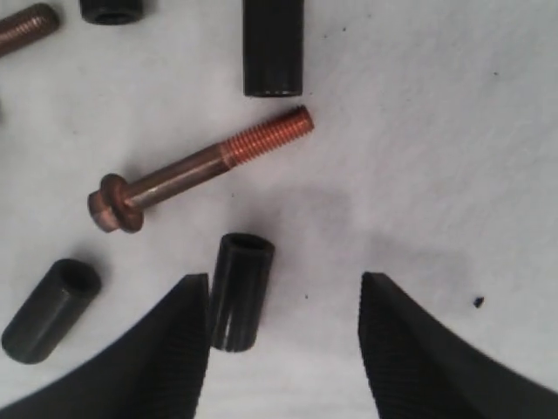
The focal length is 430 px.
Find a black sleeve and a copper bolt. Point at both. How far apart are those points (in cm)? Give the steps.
Black sleeve: pixel (240, 292), depth ≈ 13.3 cm
Copper bolt: pixel (196, 170), depth ≈ 13.0 cm
Gap in the image plane ≈ 4.0 cm
Depth gap = 13.3 - 13.0 = 0.3 cm
Straight-line distance = sqrt(gap in the image plane^2 + depth gap^2) = sqrt(4.0^2 + 0.3^2) = 4.0 cm
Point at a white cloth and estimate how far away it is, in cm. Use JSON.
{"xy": [436, 131], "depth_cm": 12.9}
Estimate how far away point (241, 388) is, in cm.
15.2
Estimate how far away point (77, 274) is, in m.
0.143
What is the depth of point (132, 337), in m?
0.084
